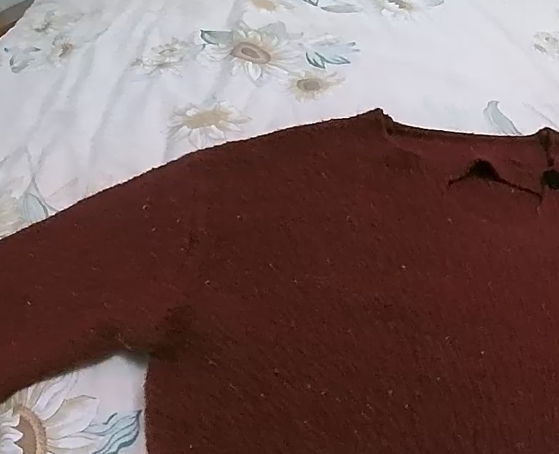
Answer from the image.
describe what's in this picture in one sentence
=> A dark red sweater lies spread out on a white floral-print sheet, with part of it cut off by the frame.
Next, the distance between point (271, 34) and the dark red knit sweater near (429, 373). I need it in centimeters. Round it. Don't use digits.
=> Forty-nine centimetres.
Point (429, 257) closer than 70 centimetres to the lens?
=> Yes.
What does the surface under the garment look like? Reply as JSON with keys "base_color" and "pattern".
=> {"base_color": "white", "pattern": "floral"}
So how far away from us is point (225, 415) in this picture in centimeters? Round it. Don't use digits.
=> Twenty-four centimetres.
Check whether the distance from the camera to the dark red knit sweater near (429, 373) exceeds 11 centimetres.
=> Yes.
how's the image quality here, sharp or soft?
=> Somewhat soft and grainy
